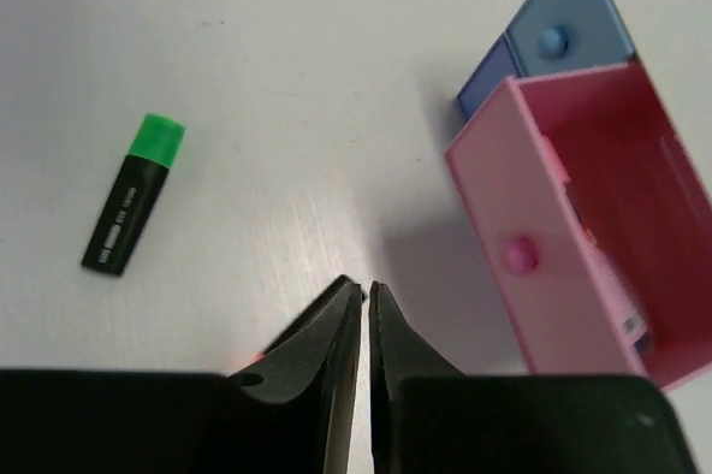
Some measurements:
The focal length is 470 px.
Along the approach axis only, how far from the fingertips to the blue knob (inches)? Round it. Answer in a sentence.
For the fingertips to be even with the blue knob, the arm must advance 7 inches.

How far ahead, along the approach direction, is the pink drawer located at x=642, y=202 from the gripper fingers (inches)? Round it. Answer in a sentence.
In the gripper's forward direction, the gap from the tips to the pink drawer measures 4 inches.

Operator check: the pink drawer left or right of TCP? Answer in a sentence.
To bring the tool in line with the pink drawer, nudge it right.

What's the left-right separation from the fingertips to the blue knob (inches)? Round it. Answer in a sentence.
The side offset from the fingertips to the blue knob works out to 4 inches right.

